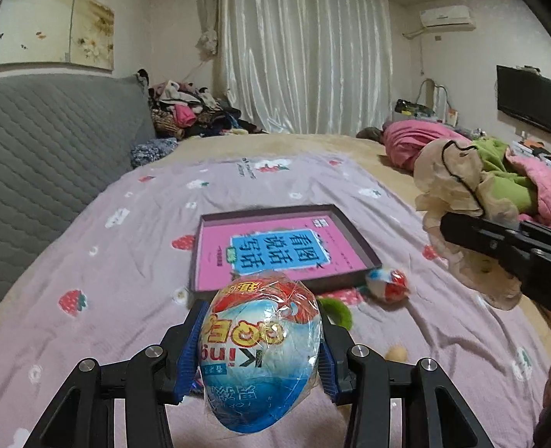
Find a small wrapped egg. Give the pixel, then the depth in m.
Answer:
[387, 286], 0.312 m

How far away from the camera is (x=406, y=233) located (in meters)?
0.485

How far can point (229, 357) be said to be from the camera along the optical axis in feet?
0.227

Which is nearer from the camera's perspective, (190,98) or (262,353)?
(262,353)

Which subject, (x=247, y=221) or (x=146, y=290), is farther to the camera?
(x=247, y=221)

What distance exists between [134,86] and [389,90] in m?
2.995

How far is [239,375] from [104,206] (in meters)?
0.740

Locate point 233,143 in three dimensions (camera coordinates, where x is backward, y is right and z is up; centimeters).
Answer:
(-135.0, -24.6, 48.0)

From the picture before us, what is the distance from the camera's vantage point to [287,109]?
246.4cm

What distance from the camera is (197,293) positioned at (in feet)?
1.036

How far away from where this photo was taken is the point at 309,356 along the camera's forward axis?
75mm

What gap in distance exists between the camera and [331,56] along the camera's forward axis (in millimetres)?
2284

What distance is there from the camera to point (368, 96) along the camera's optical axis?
2625mm

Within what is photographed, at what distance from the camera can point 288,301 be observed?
87 mm

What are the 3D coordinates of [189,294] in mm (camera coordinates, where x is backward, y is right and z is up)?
(-343, -133, -109)

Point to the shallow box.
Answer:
[356,245]

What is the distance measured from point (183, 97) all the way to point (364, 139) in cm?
150.4

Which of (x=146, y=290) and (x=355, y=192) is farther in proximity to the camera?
(x=355, y=192)

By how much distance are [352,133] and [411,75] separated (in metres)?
1.412
